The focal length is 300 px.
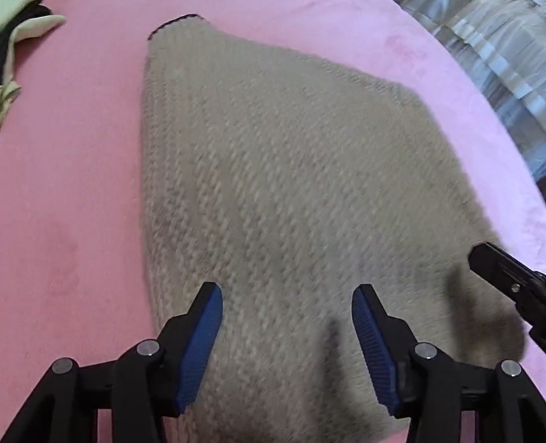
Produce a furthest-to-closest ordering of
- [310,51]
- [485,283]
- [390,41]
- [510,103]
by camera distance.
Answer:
[510,103] > [390,41] > [310,51] > [485,283]

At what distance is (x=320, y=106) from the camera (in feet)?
0.774

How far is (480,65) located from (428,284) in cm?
111.2

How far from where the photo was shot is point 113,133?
0.220 m

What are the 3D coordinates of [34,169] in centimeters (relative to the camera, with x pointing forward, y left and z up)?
(18.1, 18.9, 3.9)

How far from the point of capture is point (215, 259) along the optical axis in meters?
0.158

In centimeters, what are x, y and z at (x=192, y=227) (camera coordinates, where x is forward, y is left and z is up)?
(16.3, 4.4, -0.3)

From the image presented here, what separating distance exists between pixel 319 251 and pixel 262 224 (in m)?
0.037

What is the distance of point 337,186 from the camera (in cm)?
20.0

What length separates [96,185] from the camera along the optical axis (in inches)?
7.71

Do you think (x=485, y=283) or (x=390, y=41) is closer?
(x=485, y=283)

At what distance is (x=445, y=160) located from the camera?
0.258 metres

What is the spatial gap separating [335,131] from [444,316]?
16.0 cm

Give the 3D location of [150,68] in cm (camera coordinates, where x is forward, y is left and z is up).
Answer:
(21.8, 10.5, 12.9)

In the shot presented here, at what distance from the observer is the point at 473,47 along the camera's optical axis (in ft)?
2.664

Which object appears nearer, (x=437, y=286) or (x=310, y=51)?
(x=437, y=286)

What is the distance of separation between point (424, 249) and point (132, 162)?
0.749 ft

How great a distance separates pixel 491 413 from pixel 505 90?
3.861ft

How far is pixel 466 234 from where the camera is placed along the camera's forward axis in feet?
0.690

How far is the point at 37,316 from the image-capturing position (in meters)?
0.151

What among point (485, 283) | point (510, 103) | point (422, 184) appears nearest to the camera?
point (485, 283)

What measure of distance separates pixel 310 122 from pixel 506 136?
537mm

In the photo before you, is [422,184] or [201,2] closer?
[422,184]
